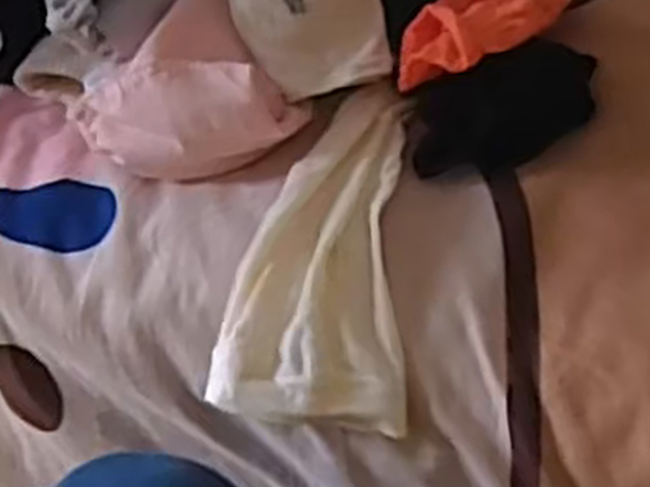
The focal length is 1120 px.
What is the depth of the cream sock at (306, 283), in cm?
49.1
